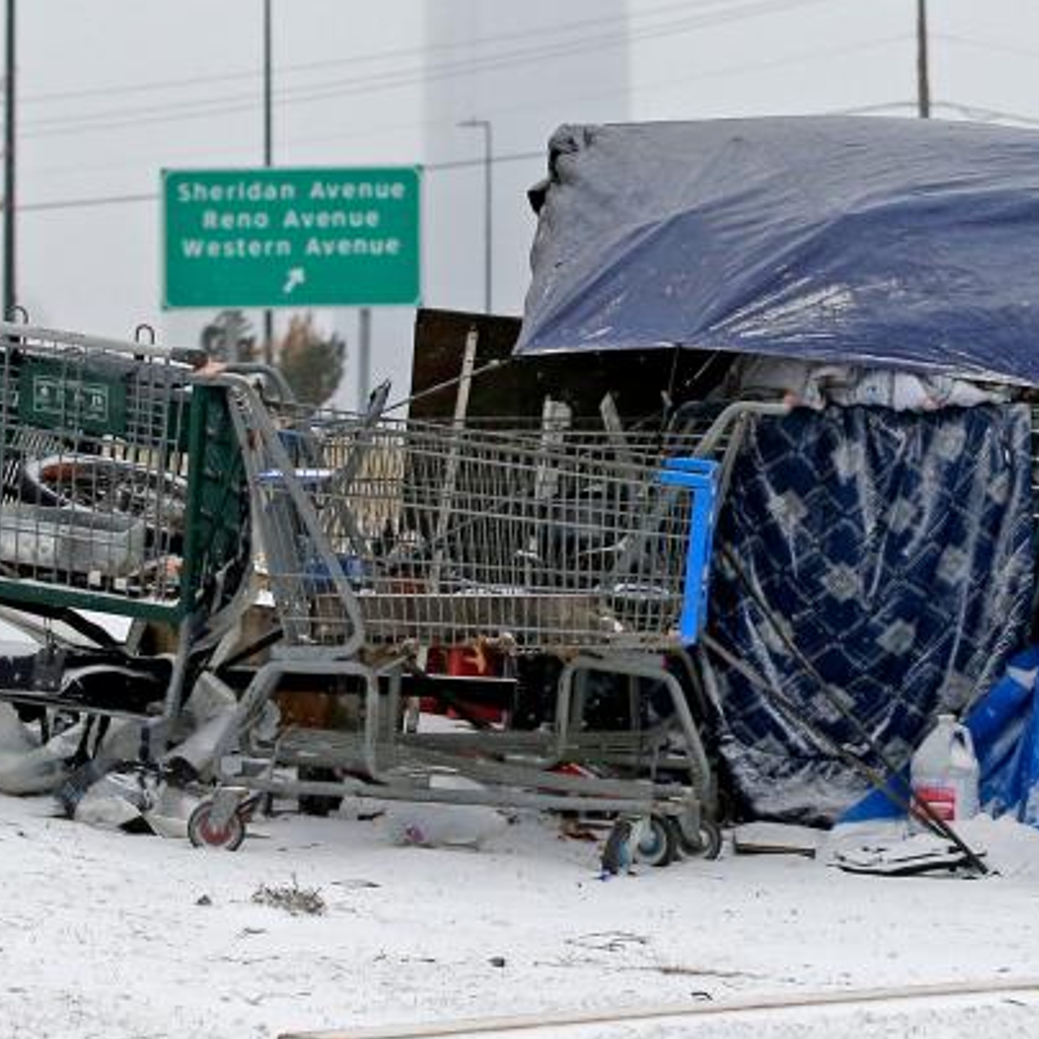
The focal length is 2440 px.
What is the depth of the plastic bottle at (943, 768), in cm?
813.3
